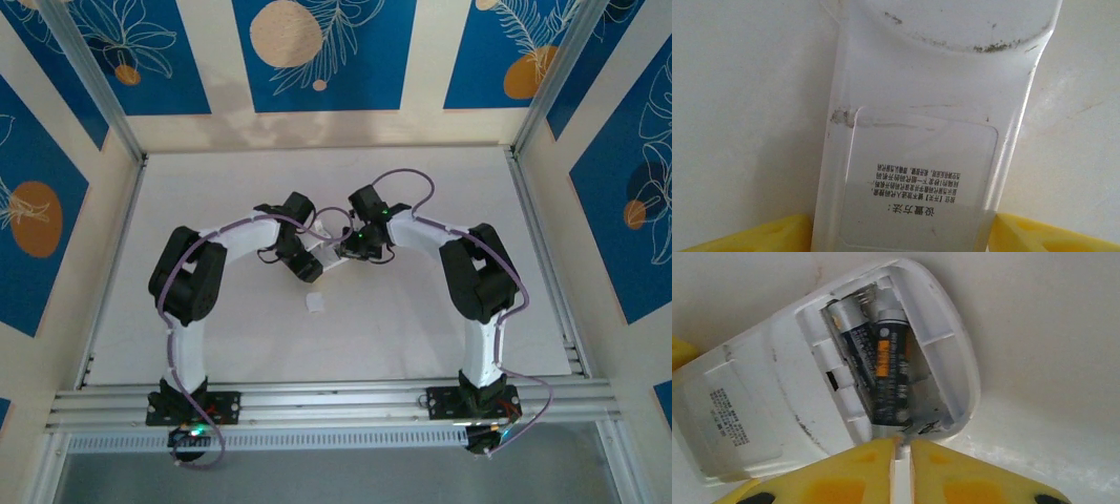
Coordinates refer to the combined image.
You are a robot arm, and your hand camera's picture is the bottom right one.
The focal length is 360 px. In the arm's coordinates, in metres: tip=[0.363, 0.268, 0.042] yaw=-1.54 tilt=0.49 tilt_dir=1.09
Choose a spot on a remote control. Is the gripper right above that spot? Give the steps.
Remote control: pixel (746, 392)
Where the gripper would land: (927, 425)
Offset right in the image ≈ -0.068 m
Offset up in the image ≈ 0.002 m
Image right, in the arm's axes = (cos(yaw), sin(yaw)) = (cos(-1.54), sin(-1.54)) = (0.031, -1.000)
Image up, in the arm's axes = (-sin(yaw), cos(yaw)) = (1.000, 0.031)
Move = offset right * image right + offset up * image up = -0.068 * (0.031, -1.000) + 0.002 * (1.000, 0.031) = (0.000, 0.068) m
Target = tip + move = (0.363, 0.268) + (0.000, 0.068) = (0.363, 0.336) m
Distance to move = sqrt(0.000^2 + 0.068^2) = 0.068 m
Lined up (within 0.02 m)? 0.068 >= 0.02, so no
